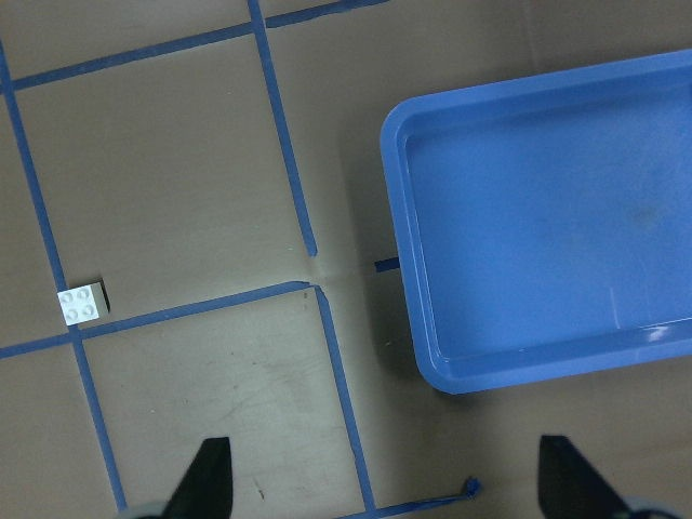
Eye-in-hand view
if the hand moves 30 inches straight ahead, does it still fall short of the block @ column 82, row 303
Nope

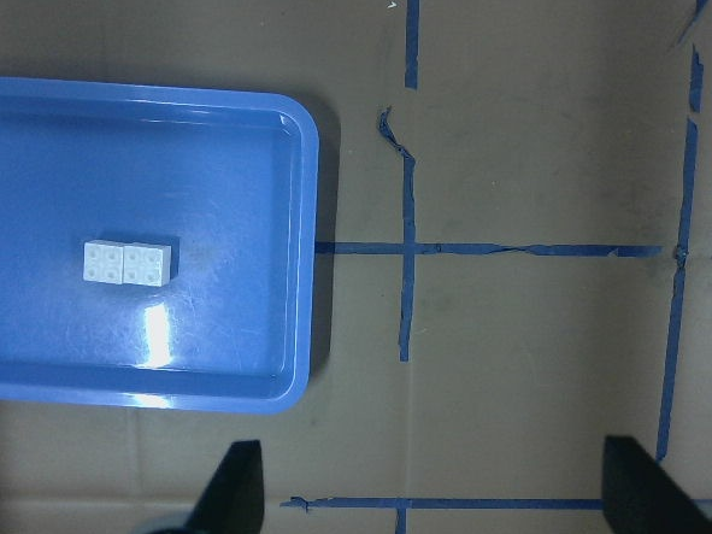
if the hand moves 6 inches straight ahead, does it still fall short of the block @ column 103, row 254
Yep

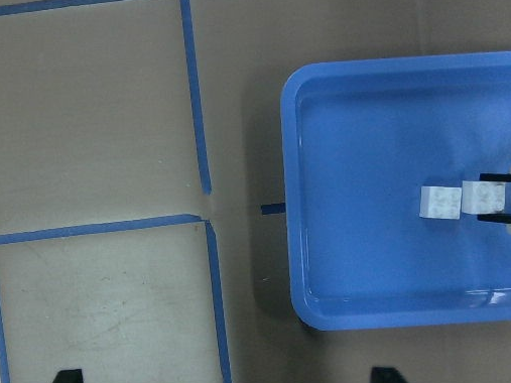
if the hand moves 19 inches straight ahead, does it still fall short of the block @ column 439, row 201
Nope

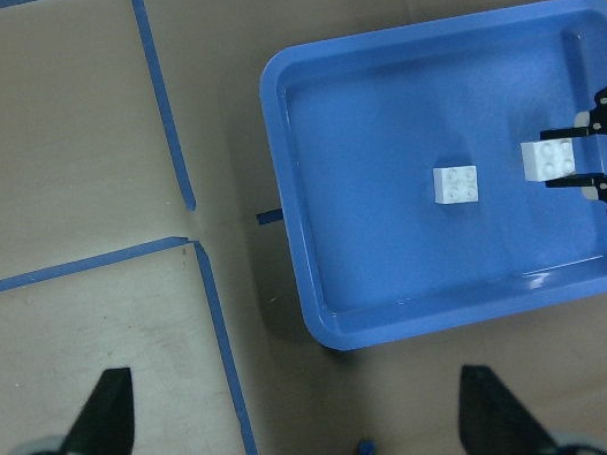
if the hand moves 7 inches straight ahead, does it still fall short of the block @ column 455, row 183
Yep

